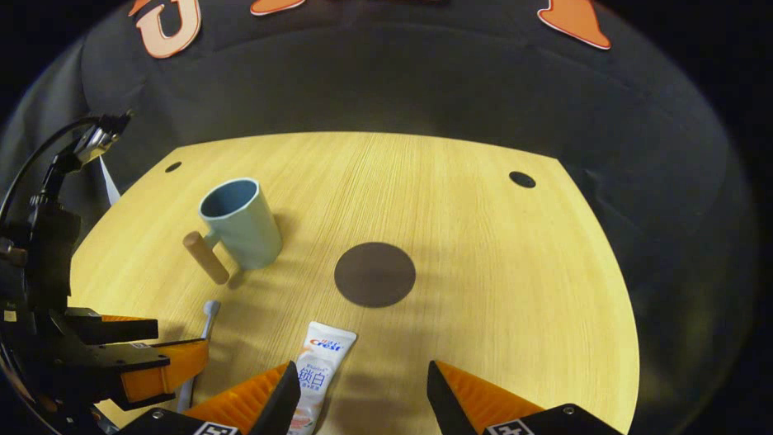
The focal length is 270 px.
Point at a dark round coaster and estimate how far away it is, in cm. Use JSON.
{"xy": [376, 268], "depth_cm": 27.7}
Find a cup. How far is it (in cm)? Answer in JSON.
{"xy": [259, 239], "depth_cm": 26.2}
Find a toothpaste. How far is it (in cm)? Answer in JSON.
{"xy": [328, 341], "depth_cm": 22.1}
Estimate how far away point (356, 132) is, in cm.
51.0
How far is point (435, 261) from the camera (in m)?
0.281
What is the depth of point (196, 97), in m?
0.450
